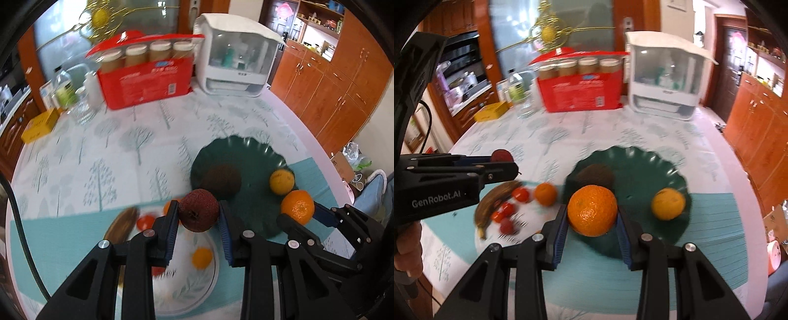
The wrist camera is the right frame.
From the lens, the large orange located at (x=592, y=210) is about 9.6 cm away.
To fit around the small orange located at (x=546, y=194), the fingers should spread 4.6 cm.
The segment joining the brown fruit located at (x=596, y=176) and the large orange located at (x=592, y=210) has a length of 14.9 cm.
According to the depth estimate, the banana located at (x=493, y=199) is 25.7 cm from the camera.
